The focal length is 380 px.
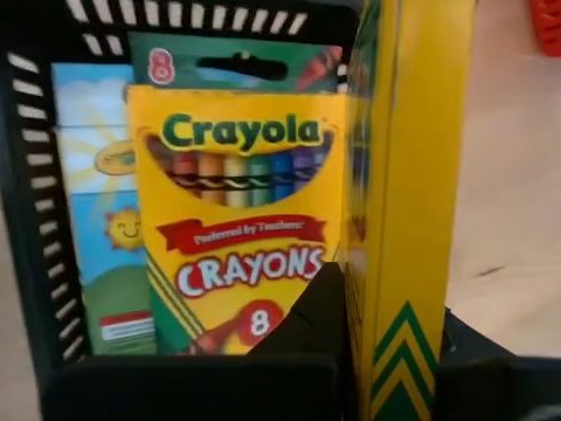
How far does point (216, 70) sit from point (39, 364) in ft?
0.355

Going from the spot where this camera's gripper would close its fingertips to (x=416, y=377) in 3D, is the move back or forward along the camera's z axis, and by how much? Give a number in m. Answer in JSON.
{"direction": "back", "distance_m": 0.054}

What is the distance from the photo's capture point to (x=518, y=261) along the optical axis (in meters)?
0.254

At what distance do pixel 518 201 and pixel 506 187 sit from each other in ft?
0.053

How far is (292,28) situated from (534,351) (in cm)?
30.0

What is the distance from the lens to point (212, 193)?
12.4cm

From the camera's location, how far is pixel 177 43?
0.122m

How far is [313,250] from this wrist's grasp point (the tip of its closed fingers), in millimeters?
31

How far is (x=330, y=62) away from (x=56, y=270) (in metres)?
0.113

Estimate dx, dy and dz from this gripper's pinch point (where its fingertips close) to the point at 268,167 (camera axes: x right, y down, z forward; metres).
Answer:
(-0.025, -0.034, 0.018)

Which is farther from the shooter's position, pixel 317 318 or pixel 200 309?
pixel 200 309

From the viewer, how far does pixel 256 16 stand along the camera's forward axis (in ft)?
0.413

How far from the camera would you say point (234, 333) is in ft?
0.438

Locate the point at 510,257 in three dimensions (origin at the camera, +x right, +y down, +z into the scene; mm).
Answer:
(162, 33, 251)

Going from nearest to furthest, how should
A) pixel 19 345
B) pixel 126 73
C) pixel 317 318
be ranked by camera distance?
1. pixel 317 318
2. pixel 126 73
3. pixel 19 345

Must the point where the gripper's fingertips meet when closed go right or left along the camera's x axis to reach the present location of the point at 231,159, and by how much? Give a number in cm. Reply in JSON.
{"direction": "left", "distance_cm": 3.6}

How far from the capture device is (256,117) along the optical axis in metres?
0.123

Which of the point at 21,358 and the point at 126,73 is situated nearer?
the point at 126,73

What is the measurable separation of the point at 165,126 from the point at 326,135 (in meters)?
0.052

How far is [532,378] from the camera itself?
0.108 ft

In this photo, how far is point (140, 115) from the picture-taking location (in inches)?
4.64

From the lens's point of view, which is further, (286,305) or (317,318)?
(286,305)

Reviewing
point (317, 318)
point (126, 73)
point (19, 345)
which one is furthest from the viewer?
point (19, 345)

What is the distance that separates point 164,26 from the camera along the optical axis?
0.401 feet

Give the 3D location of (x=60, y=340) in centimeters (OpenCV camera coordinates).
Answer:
(-7.1, 4.2, 12.9)

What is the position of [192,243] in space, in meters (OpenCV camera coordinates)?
(-0.028, 0.011, 0.125)

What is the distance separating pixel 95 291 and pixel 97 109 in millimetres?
59
